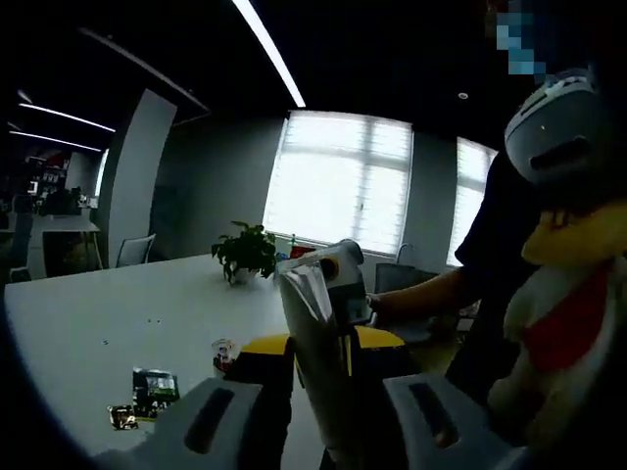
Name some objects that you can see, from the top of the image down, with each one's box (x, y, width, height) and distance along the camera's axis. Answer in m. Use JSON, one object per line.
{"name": "green potted plant", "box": [212, 221, 64, 62], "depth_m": 1.028}
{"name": "gray chair", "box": [375, 262, 62, 83], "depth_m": 1.708}

